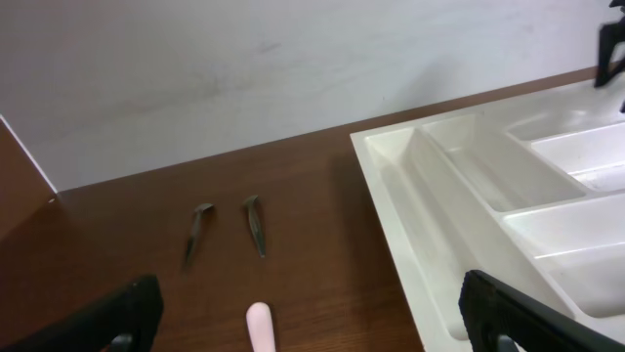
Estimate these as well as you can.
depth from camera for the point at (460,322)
24.7 cm
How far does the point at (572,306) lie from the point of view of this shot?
18.8 cm
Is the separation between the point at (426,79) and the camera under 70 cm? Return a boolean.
True
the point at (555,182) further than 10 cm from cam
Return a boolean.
True
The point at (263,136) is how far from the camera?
61.9 cm
